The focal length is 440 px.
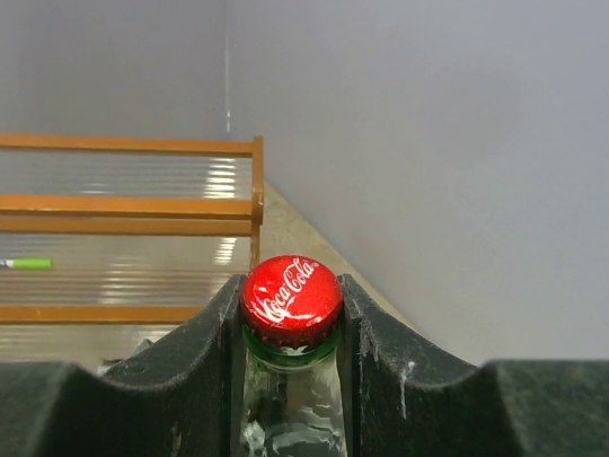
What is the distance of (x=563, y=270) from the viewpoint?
0.459 m

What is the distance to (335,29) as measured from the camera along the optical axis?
0.559 m

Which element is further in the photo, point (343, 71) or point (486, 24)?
point (343, 71)

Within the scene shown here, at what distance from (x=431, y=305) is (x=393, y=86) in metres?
0.316

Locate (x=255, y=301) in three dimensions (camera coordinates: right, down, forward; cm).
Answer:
(-1.2, 1.8, 10.9)

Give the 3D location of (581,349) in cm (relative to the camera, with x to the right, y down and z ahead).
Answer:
(30.3, 13.2, 48.4)

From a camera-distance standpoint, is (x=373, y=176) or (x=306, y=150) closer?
(x=373, y=176)

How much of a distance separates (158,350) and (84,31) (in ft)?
2.142

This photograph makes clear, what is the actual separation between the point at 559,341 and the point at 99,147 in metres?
0.545

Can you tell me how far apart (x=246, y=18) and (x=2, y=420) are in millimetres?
748

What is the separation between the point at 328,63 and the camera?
1.955 feet

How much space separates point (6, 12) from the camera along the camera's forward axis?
1.728 ft

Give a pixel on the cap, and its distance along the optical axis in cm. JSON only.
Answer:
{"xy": [291, 295], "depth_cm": 11.0}

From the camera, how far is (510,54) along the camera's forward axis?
407 mm

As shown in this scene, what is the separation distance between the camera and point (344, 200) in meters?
0.705

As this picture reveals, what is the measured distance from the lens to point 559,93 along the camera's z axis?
1.273 ft

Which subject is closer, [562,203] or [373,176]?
[562,203]

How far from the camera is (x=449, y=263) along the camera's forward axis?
584 millimetres
